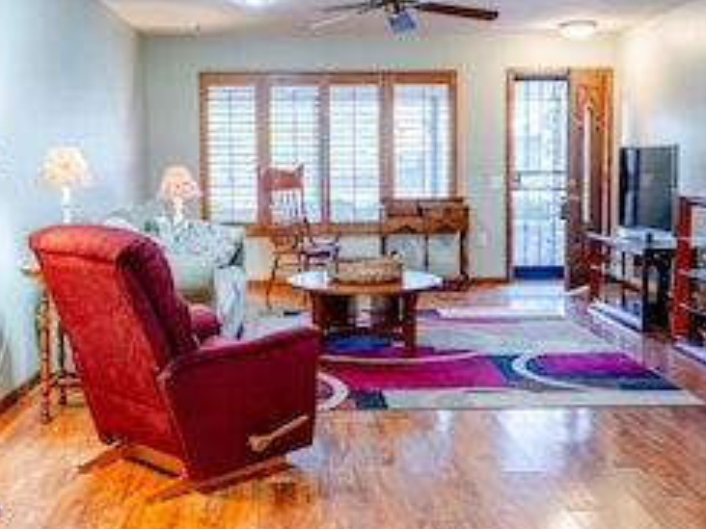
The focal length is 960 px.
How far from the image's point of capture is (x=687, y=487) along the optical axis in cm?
368

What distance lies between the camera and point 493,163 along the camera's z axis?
9.53 meters

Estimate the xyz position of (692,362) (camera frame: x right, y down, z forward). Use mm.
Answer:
(2089, 607, 5934)

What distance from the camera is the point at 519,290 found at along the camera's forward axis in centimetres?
912

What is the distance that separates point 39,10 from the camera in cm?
574

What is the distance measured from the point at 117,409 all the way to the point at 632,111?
6718mm

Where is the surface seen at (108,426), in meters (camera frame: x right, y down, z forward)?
(-0.99, 0.66, 3.87)

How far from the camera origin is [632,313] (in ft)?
23.6

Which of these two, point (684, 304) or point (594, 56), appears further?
point (594, 56)

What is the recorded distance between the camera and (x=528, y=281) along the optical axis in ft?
32.2

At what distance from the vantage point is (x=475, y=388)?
5.27 metres

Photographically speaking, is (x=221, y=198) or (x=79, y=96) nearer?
(x=79, y=96)

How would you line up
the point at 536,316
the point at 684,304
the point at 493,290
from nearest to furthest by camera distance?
1. the point at 684,304
2. the point at 536,316
3. the point at 493,290

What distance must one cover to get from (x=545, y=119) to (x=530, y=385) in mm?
4931

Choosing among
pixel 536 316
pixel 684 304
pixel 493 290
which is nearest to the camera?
pixel 684 304

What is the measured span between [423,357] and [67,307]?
2969 mm

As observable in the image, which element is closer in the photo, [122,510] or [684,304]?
[122,510]

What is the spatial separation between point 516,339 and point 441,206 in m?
2.87

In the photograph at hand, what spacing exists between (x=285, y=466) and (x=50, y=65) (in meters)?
3.31

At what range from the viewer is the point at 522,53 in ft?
30.9

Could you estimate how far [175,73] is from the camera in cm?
933

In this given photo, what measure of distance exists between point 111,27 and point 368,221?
3082 mm

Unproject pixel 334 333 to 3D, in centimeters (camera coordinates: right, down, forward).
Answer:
(-13, 48, 654)
